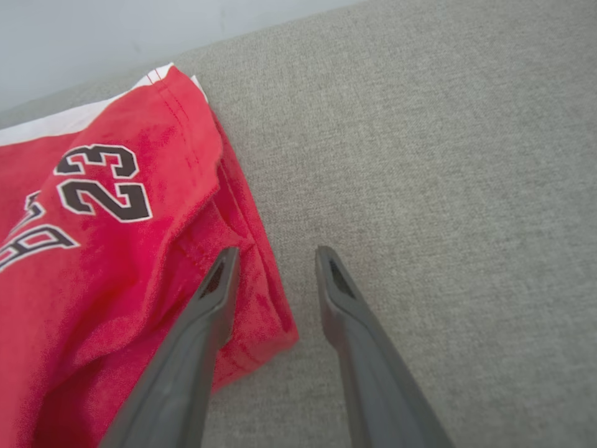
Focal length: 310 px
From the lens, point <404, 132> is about 12.6 centimetres away.
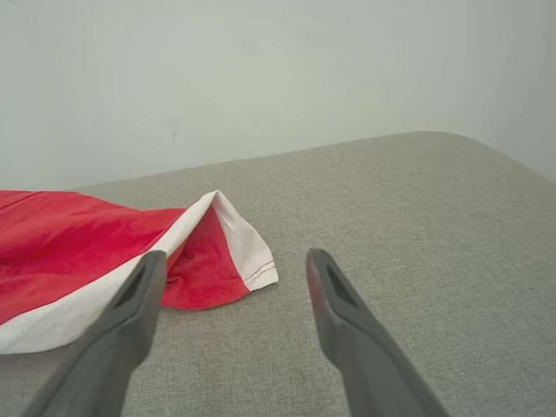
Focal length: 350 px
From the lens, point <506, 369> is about 20.4 centimetres away.
